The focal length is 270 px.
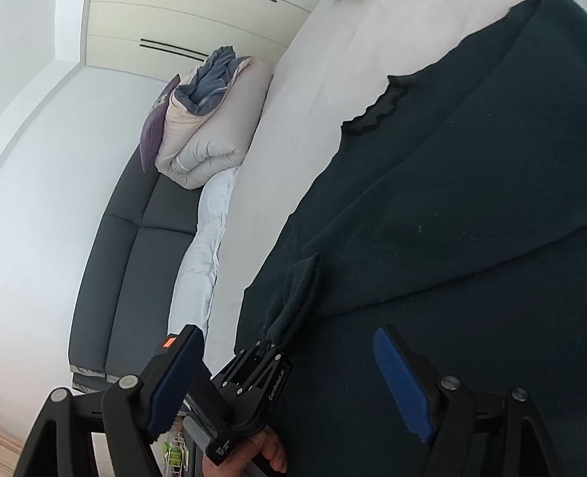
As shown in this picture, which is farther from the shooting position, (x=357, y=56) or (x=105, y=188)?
(x=105, y=188)

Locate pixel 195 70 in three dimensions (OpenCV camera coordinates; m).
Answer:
(-0.477, -0.839, 1.092)

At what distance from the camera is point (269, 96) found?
3.715 ft

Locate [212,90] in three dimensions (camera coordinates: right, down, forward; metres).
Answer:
(-0.358, -0.670, 1.044)

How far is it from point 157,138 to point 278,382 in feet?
4.228

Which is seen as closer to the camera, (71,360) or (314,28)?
(314,28)

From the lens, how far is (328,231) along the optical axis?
1.029ft

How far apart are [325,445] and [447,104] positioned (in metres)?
0.326

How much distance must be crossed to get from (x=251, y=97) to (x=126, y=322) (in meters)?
1.295

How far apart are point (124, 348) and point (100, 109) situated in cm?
206.2

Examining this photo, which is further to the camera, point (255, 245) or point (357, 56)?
point (255, 245)

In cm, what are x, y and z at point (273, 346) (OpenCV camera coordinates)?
(-2.2, 11.6, 27.5)

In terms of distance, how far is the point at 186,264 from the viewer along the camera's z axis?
114.3 centimetres

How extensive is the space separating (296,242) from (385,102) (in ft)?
0.744

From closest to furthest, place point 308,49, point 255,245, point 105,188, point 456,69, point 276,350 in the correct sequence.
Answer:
1. point 456,69
2. point 276,350
3. point 255,245
4. point 308,49
5. point 105,188

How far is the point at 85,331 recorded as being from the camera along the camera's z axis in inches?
41.38

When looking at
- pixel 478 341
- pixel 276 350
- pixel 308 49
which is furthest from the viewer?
pixel 308 49

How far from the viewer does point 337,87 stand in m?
0.435

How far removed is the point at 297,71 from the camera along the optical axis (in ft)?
2.572

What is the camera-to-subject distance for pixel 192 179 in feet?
4.776

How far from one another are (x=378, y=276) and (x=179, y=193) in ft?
5.132

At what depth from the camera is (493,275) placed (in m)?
0.125

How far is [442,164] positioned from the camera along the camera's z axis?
0.602 feet
